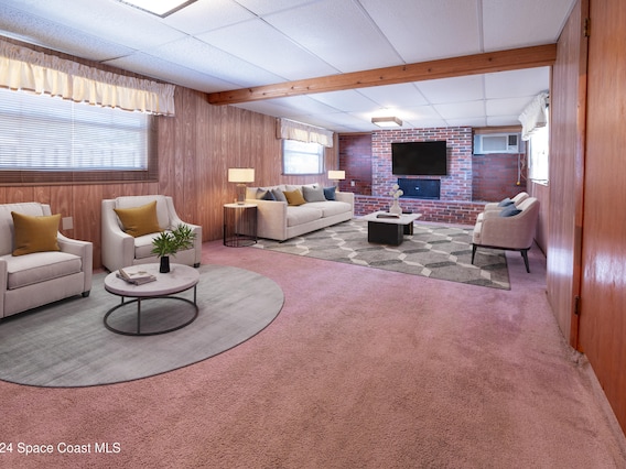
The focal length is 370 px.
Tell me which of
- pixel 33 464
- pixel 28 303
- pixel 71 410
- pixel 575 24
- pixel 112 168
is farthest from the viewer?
pixel 112 168

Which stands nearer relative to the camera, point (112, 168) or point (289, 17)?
point (289, 17)

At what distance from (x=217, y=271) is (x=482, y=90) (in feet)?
14.1

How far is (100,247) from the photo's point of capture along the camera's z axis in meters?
4.40

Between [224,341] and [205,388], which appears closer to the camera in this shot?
[205,388]

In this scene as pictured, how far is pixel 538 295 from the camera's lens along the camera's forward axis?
3356mm

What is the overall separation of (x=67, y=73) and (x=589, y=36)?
14.8 feet

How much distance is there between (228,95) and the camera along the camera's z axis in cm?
537

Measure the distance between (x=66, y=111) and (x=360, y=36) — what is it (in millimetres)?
3170

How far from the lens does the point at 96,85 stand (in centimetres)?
411

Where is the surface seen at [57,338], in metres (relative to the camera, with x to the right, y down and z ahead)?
(-1.71, 0.70, 2.53)

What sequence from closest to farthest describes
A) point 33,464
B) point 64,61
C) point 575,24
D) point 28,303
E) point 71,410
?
point 33,464, point 71,410, point 575,24, point 28,303, point 64,61

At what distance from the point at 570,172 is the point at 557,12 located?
1.28 m

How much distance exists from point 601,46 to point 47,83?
4.49 m

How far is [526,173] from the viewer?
778 cm

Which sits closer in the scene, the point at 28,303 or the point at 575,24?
the point at 575,24

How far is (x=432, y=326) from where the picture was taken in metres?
2.69

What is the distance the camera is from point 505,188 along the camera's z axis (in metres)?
8.23

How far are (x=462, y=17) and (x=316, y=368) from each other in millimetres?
2819

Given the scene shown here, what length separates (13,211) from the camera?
3.24 metres

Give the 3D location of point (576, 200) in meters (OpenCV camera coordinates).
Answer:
(1.63, -0.21, 2.21)

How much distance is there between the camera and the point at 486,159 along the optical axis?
834 centimetres

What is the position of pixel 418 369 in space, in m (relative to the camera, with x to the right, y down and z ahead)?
(0.61, 0.78, 2.10)
